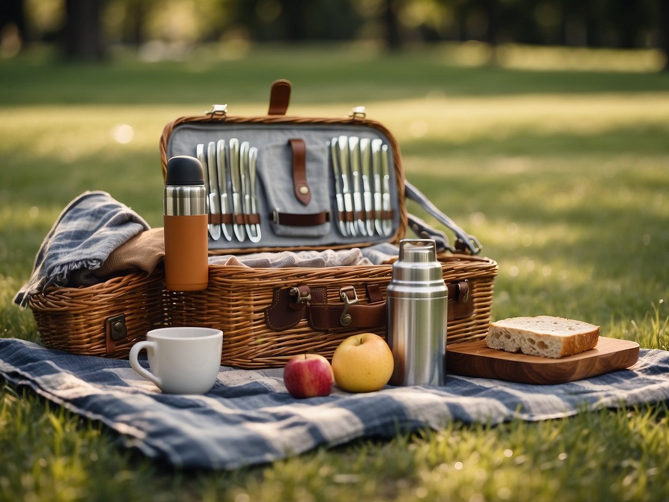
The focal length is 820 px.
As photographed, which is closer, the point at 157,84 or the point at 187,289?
the point at 187,289

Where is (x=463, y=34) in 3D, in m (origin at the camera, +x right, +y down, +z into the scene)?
(8.80, -14.78, 56.10)

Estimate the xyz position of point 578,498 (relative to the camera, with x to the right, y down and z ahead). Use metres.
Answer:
(0.60, 0.61, 2.02)

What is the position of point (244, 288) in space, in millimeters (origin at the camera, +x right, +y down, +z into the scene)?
(-328, 137, 2971)

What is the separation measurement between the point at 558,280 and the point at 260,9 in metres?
47.3

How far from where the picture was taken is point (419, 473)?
7.06ft

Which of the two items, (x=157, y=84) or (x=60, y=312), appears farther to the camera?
(x=157, y=84)

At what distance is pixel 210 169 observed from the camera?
12.1 ft

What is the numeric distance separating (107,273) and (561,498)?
1915mm

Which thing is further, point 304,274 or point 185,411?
point 304,274

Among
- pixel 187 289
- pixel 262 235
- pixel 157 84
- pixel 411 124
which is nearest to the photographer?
pixel 187 289

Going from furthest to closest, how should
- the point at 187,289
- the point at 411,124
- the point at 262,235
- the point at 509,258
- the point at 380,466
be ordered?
the point at 411,124 → the point at 509,258 → the point at 262,235 → the point at 187,289 → the point at 380,466

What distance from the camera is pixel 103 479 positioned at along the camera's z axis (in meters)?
2.02

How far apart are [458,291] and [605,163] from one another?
750 centimetres

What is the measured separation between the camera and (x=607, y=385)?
287 centimetres

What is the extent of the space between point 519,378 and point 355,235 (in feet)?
4.36

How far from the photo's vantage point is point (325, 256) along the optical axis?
3562 millimetres

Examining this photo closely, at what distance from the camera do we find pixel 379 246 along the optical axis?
12.8 ft

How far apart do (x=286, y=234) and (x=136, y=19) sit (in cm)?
5433

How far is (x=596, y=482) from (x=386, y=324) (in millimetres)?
1099

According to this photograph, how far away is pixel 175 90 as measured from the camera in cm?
2064

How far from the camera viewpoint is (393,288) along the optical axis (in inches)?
113

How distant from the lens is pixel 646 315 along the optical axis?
3.75 m
